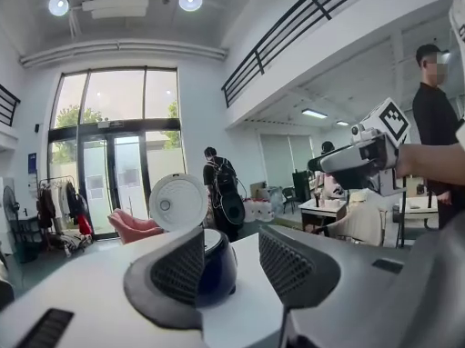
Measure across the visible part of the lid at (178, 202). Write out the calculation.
Actual size ≈ 26.2 cm
Opposite edges: (149, 202), (207, 202)
Apparent size = 207 - 149 = 58 px
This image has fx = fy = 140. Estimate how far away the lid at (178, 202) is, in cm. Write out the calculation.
Depth = focal length · actual size / apparent size = 140 · 26.2 / 58 = 63.2 cm
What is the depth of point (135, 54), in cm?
274.7
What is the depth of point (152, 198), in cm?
53.9
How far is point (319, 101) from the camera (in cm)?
305.6
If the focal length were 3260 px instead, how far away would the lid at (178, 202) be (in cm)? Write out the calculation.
Depth = focal length · actual size / apparent size = 3260 · 26.2 / 58 = 1472.6 cm
